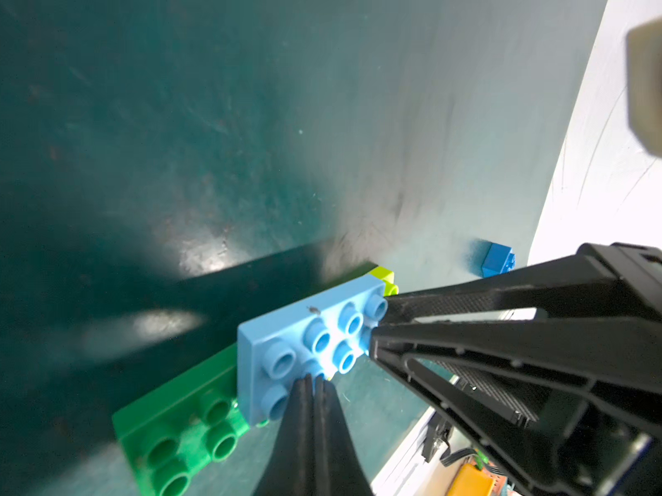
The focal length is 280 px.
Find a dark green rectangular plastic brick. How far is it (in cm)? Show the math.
Position in the image: (179, 429)
Edges: (167, 382), (213, 460)
Size in the image = sqrt((213 - 167)^2 + (460 - 382)^2) = 91 px
Real size ≈ 2.7 cm
Depth = focal length * real size / size in the image = 280 * 2.7 / 91 = 8.3 cm
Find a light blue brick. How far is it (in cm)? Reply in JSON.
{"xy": [301, 339], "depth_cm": 8.9}
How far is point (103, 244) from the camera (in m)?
0.064
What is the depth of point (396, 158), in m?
0.133
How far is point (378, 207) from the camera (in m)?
0.133
